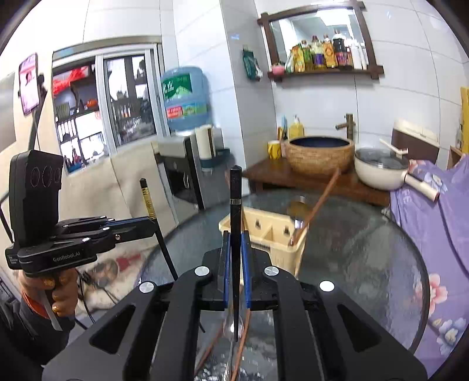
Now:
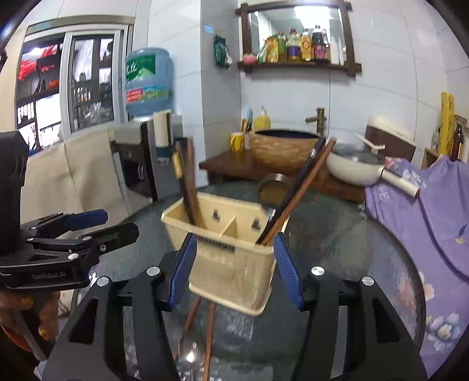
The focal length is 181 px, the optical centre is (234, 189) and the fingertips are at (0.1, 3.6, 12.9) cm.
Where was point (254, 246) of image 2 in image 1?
[283, 246]
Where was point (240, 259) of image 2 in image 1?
[274, 256]
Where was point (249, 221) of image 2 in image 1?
[281, 228]
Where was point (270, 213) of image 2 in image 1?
[296, 223]
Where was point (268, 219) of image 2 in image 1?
[295, 227]
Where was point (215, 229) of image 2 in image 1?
[257, 234]
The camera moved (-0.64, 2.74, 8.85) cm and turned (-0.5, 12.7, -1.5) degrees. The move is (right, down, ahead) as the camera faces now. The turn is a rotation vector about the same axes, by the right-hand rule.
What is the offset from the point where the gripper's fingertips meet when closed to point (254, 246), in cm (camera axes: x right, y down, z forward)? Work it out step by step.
Match in image 1: (283, 246)
Lens distortion: too large to triangulate
Estimated depth ≈ 16.0 cm
Right of the camera ≈ 1.9 cm
Down from the camera ≈ 5.2 cm
Offset = (right, down, depth) − fingertips = (1.9, 5.2, 16.0) − (0.1, 3.6, 12.9) = (1.8, 1.6, 3.1) cm
Between the fingers? no
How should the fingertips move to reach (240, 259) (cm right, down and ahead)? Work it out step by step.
Match in image 1: (274, 256)
Lens distortion: small
With the camera's turn undone = (274, 256) rotated by (0.5, -12.7, 1.5) degrees = (232, 253)
Shift in x = 232 − 240 = -8 px, too small to triangulate
Estimated depth ≈ 17.4 cm
Right of the camera ≈ 0.7 cm
Down from the camera ≈ 7.2 cm
Offset = (right, down, depth) − fingertips = (0.7, 7.2, 17.4) − (0.1, 3.6, 12.9) = (0.6, 3.6, 4.5) cm
Between the fingers? no
